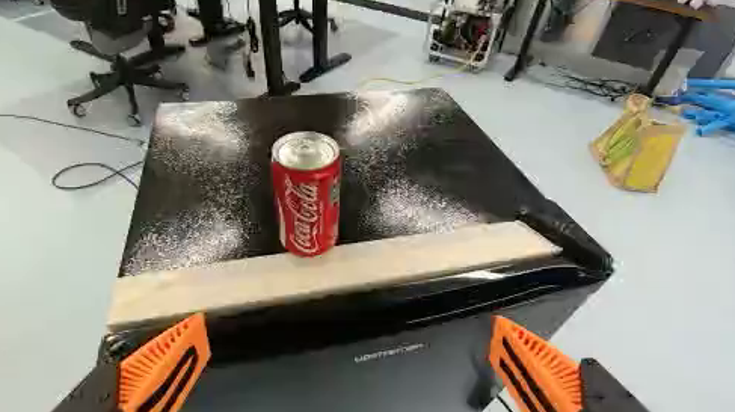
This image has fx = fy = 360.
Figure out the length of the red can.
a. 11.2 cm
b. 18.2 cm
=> a. 11.2 cm
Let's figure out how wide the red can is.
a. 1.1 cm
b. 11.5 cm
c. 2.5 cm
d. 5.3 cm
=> d. 5.3 cm
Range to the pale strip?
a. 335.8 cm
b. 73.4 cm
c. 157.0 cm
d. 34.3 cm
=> d. 34.3 cm
